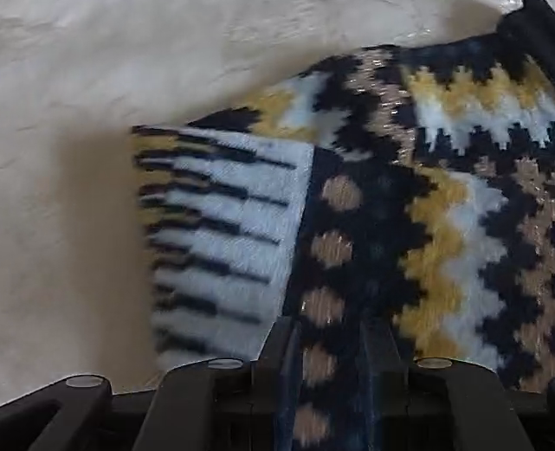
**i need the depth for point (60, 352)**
Maybe 20.9 cm.

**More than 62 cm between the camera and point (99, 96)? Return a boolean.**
False

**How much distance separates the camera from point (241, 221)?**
About 20.6 cm.

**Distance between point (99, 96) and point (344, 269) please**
My estimate is 12.9 cm.

